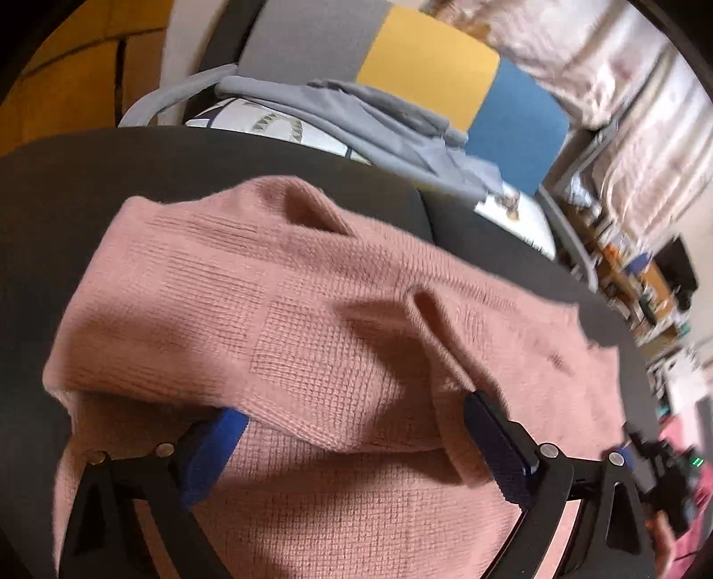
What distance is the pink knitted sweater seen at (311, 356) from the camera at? 5.1 inches
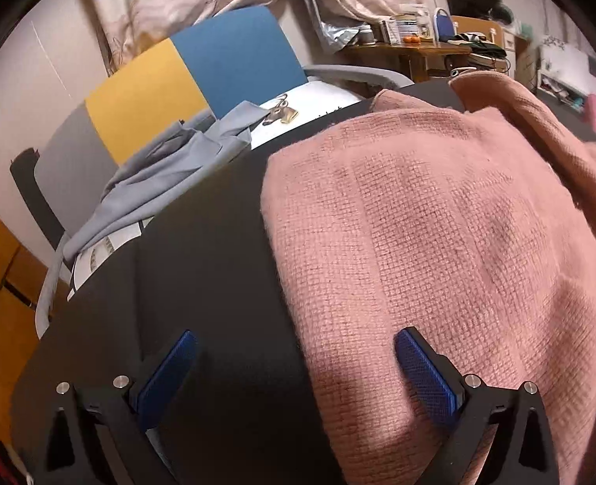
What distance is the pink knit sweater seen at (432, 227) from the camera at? 4.5 inches
